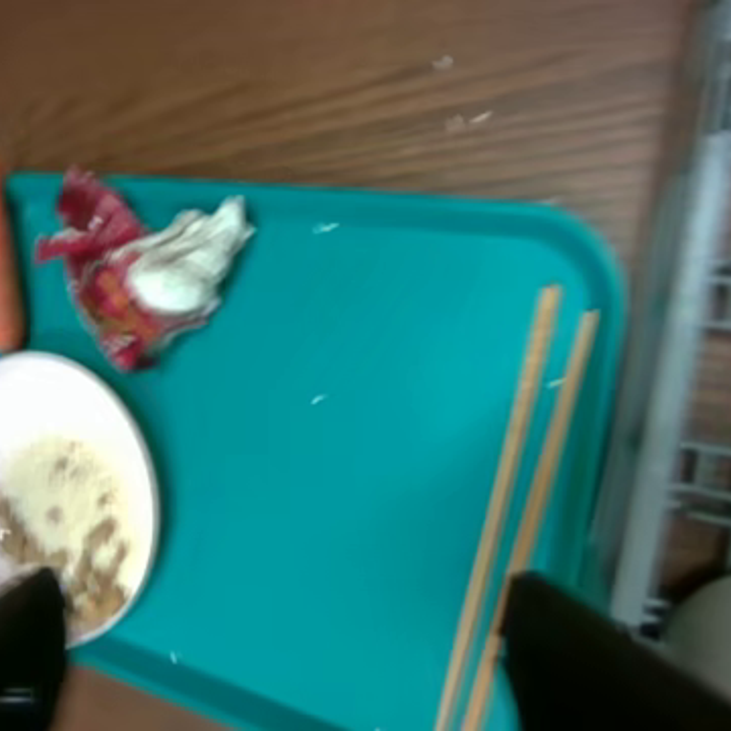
<question>If the gripper wants to steer clear of the teal tray seen at (319, 407), which way should it move laterally?
1) right
2) left</question>
<answer>2</answer>
<question>If the robot moves its gripper to the right, does the gripper move away from the white bowl seen at (35, 396)?
1) Yes
2) No</question>
<answer>1</answer>
